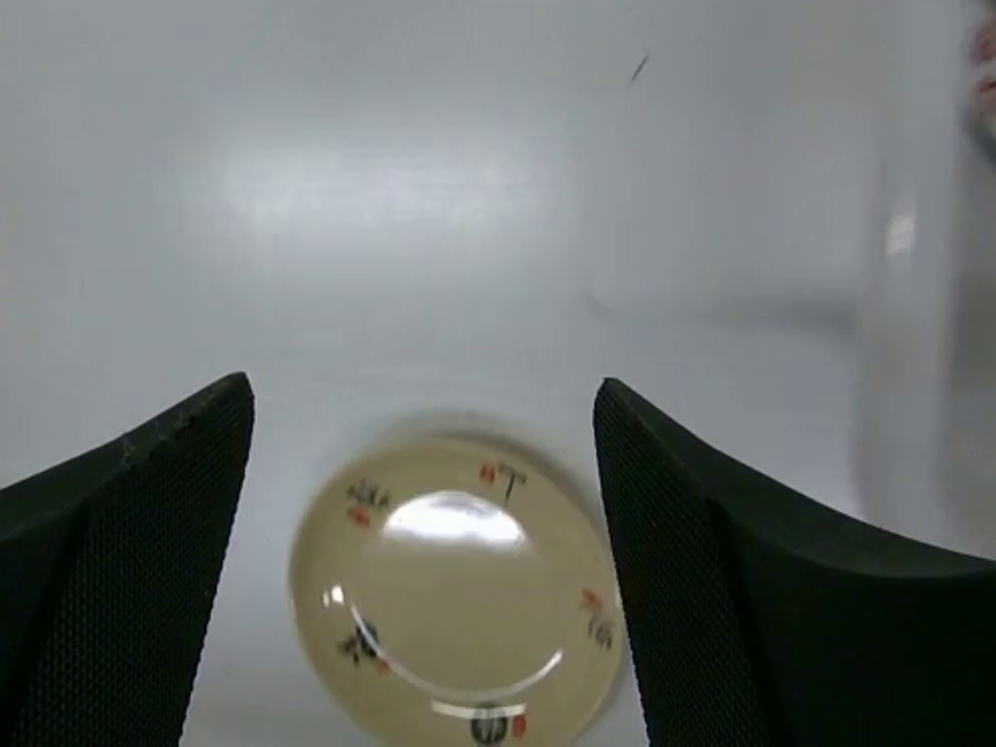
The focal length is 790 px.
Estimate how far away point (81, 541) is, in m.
0.08
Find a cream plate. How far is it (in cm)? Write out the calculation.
Pixel: (458, 609)
Opposite edges: (333, 479), (582, 727)
Size in the image = √((582 − 333)² + (727 − 479)²) = 351 px
Actual size ≈ 15.2 cm
Depth = focal length × actual size ÷ size in the image = 790 × 15.2 ÷ 351 = 34.2 cm
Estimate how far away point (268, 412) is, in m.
0.37
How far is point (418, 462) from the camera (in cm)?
34.8
